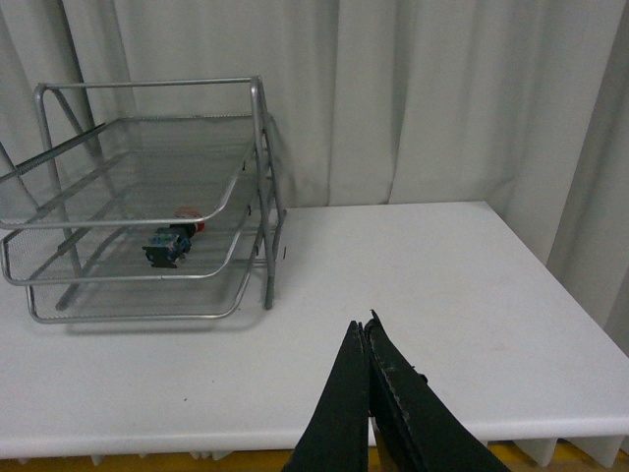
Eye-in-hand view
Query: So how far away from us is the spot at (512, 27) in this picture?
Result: ~581 mm.
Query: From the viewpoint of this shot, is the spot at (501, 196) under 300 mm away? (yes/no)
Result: No.
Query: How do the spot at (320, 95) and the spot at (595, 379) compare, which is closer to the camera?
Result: The spot at (595, 379).
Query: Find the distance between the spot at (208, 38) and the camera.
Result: ~582 mm.
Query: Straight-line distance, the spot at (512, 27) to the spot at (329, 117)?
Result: ~304 mm.
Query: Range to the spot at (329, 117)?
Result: ~658 mm.
